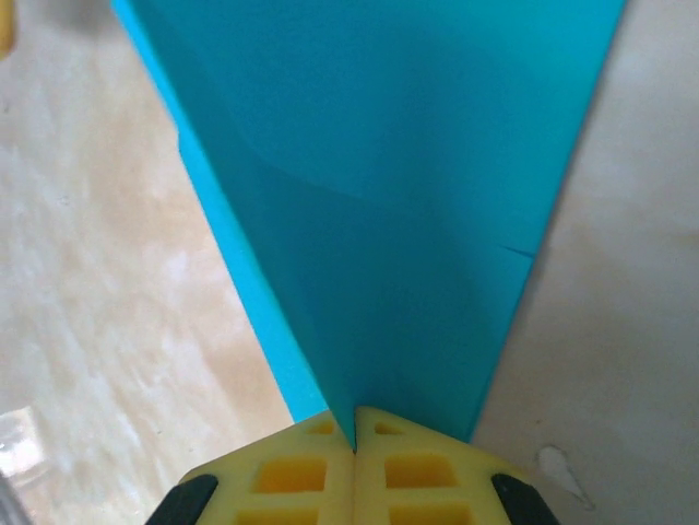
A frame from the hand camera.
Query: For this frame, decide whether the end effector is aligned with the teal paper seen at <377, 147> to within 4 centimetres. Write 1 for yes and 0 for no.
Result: 0
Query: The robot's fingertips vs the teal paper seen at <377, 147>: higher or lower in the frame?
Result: lower
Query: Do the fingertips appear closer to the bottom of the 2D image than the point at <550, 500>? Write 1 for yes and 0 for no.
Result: 0
